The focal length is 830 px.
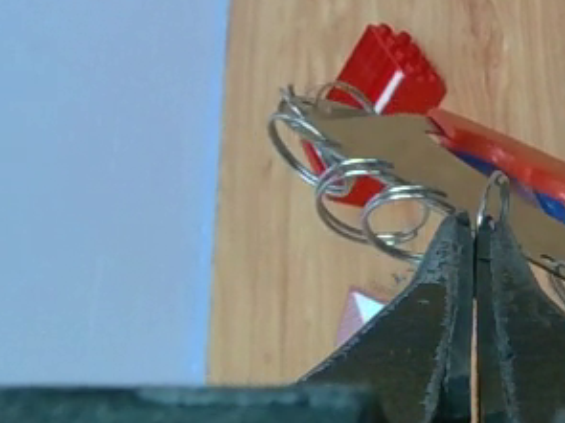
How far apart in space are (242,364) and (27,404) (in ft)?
2.028

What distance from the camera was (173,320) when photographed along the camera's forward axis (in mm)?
709

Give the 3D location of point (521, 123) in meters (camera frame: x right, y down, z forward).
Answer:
(0.128, -0.047, 0.431)

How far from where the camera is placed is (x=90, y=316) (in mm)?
679

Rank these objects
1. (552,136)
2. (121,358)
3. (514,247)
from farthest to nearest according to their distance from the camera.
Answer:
(121,358) → (552,136) → (514,247)

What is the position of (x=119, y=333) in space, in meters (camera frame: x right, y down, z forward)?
(-0.117, 0.091, 0.686)

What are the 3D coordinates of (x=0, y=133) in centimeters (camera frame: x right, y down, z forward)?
(-20.4, -6.1, 68.4)

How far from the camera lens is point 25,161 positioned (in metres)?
0.686

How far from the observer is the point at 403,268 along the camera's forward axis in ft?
1.634

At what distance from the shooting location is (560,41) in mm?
415

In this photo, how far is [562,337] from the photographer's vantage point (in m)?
0.090

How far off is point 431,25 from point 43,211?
334mm

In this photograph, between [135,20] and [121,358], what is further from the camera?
[135,20]

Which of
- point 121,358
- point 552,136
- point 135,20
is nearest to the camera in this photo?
point 552,136

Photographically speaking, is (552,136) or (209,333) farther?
(209,333)

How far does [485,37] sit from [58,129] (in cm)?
37.2

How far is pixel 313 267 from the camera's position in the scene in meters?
0.587

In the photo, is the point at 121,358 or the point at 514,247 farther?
the point at 121,358

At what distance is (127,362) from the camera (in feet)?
2.243

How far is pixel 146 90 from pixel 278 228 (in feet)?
0.643

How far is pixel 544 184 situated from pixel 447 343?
0.128m

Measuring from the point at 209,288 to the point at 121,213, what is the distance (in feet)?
0.302

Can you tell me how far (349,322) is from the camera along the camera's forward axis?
0.506m
